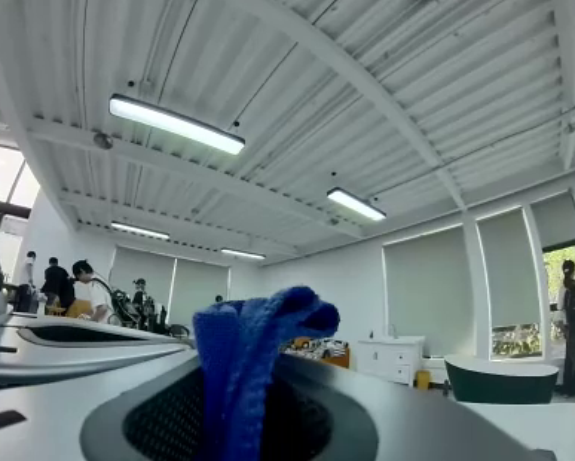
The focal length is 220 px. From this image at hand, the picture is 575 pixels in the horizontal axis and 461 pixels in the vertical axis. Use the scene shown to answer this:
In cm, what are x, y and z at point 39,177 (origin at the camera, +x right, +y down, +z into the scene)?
(-335.1, -82.0, 193.0)

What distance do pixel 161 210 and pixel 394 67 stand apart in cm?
390.2

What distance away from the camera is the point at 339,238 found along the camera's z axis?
16.049 feet

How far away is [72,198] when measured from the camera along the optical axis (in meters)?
2.739

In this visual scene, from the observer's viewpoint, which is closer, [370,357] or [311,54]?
[311,54]

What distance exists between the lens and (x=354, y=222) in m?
4.318

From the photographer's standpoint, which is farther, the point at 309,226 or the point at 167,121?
the point at 309,226

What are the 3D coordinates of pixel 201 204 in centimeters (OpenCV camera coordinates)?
(-141.8, -44.6, 355.8)

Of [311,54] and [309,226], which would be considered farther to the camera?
[309,226]

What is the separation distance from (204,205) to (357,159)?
245.8cm

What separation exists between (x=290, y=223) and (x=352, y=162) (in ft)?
6.480

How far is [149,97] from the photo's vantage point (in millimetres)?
1625

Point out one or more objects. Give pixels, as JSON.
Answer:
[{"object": "blue cloth", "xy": [236, 430]}]

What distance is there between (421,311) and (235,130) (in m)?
3.950

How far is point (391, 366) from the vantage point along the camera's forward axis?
3.163 m

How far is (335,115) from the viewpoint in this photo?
6.694ft

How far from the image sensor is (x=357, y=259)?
4.697 meters

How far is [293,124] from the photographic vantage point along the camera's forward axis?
213.7 cm
